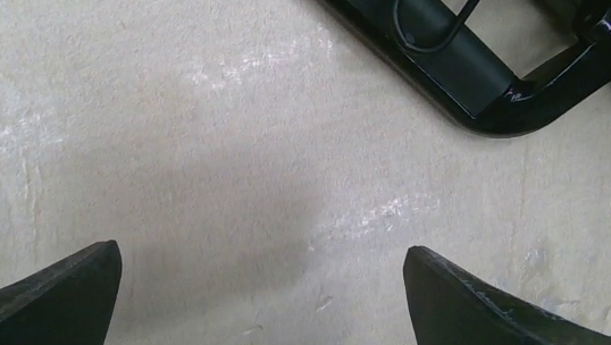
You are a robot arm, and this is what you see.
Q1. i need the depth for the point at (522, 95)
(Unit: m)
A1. 0.187 m

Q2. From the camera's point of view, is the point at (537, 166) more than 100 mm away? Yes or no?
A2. yes

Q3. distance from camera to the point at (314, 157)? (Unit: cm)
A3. 18.9 cm

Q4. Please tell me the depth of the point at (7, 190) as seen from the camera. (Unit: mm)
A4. 158 mm

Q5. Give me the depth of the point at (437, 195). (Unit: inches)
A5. 8.2 in

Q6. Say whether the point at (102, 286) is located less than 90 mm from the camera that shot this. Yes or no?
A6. no

